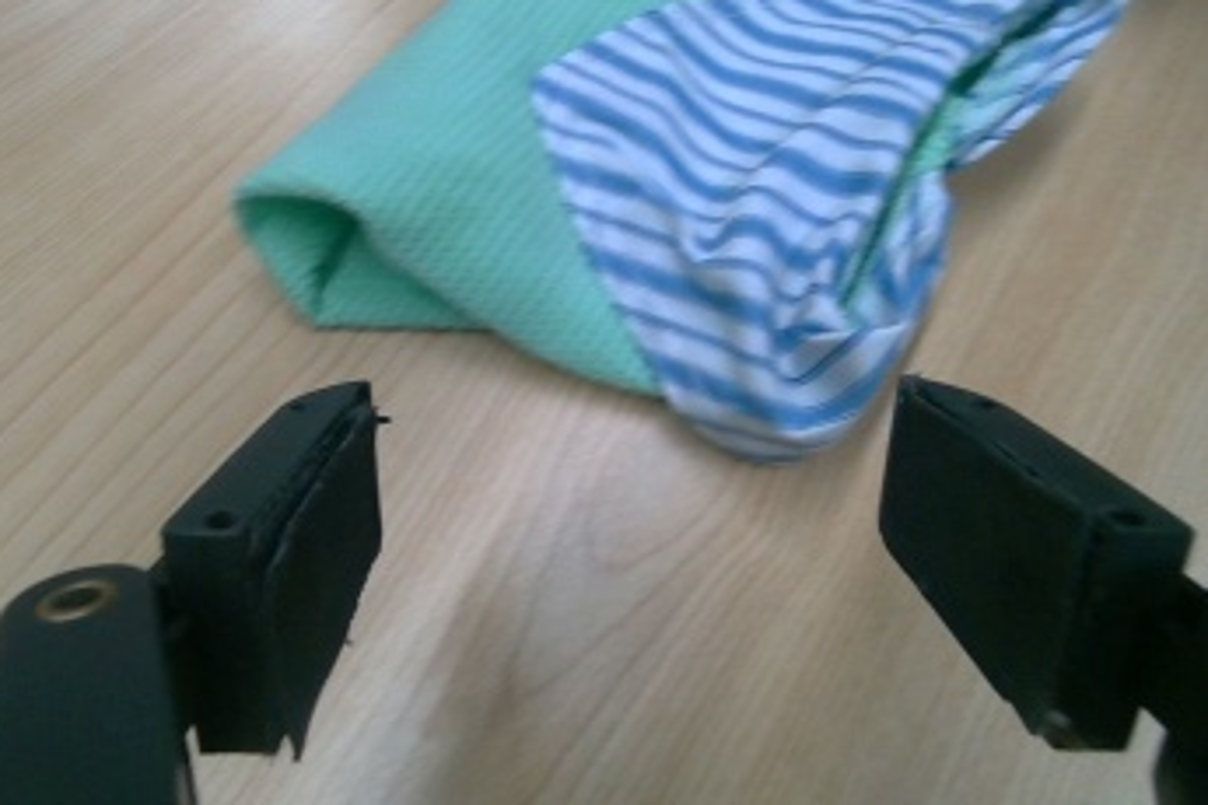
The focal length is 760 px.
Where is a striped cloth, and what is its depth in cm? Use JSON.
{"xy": [761, 120], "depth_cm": 17.0}
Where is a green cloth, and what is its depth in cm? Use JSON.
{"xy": [407, 222], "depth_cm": 15.0}
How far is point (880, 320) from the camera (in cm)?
14.6
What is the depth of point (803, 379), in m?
0.136
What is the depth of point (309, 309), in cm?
16.6
